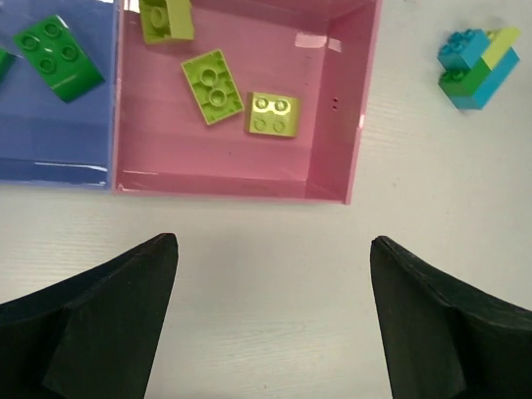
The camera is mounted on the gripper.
After a horizontal flip of the image, would the dark green brick near (455,82) sit on the left side of the small dark green lego near (47,44)? -> yes
If a robot asked for the leftmost of the small dark green lego near (47,44) and the dark green brick near (455,82) picked the small dark green lego near (47,44), did it make a mistake? -> no
